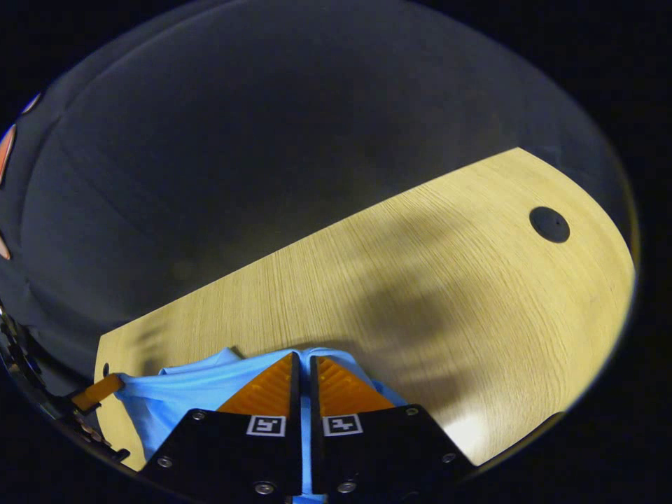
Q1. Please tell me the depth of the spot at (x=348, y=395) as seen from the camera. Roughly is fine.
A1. Around 0.09 m.

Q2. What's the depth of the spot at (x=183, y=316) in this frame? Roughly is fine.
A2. Around 0.27 m.

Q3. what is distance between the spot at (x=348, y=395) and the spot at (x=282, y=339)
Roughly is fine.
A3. Around 0.12 m.

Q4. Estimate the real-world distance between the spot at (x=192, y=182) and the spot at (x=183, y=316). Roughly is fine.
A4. Around 0.24 m.

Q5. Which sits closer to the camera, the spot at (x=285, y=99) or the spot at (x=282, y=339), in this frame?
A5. The spot at (x=285, y=99).

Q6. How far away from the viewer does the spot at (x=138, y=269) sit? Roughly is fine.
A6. Around 0.22 m.

